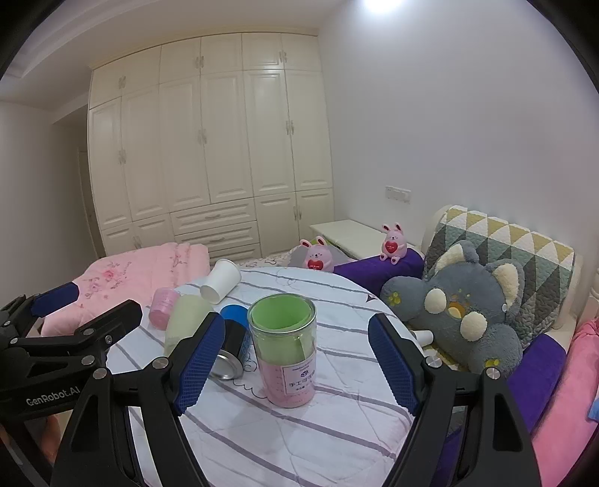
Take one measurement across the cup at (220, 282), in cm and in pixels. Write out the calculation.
Real size ≈ 5.9 cm
Edges: (210, 272), (229, 291)
Apparent size = √((229 - 210)² + (291 - 272)²) = 27 px
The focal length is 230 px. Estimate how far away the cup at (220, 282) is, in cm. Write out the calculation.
Depth = focal length · real size / apparent size = 230 · 5.9 / 27 = 50.3 cm
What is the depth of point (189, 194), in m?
1.861
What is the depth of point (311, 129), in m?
1.982
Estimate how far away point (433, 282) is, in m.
0.747
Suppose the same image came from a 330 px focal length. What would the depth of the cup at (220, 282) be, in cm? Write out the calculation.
Depth = focal length · real size / apparent size = 330 · 5.9 / 27 = 72.1 cm
